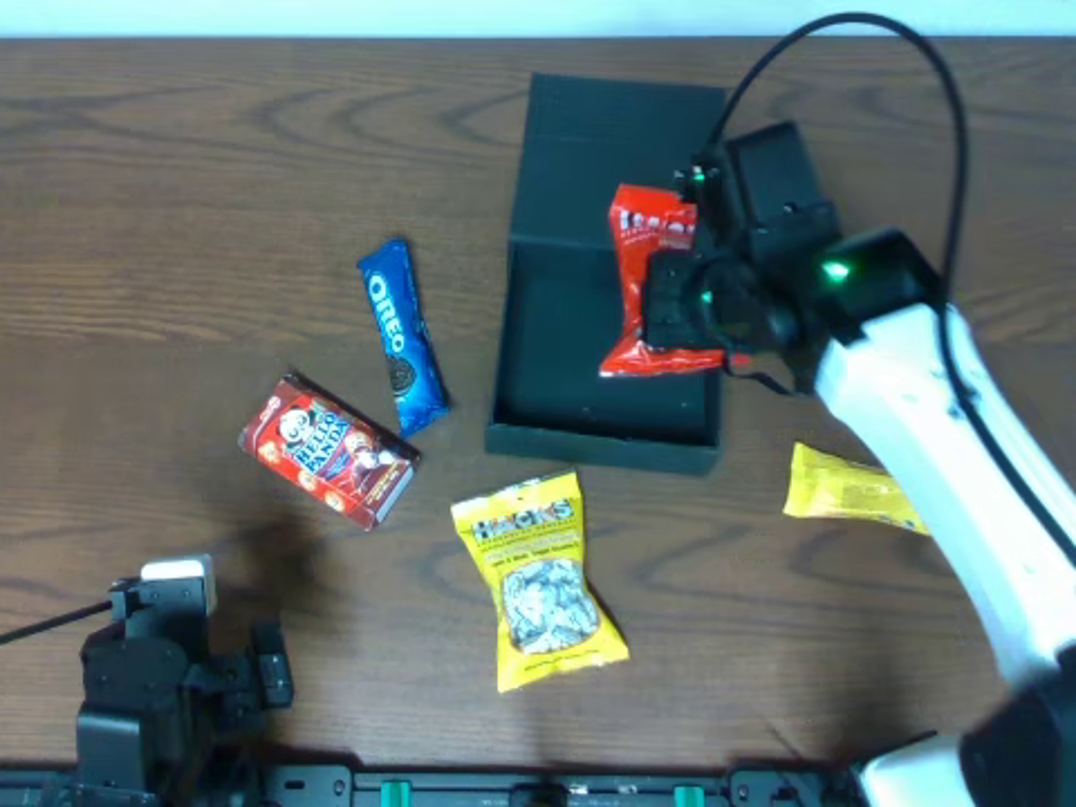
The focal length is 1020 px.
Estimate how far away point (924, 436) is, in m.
0.466
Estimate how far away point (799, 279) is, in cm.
51.3
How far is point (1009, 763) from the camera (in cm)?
44.0
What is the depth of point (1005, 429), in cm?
46.2
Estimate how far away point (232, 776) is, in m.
0.689
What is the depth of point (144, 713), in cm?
54.9
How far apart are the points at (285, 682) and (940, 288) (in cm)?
49.1
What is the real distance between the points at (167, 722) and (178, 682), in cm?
2.4
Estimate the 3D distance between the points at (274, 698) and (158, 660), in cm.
15.5
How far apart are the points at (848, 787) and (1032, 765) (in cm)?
29.9
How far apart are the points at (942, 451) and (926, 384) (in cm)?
3.5
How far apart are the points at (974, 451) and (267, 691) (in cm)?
49.0
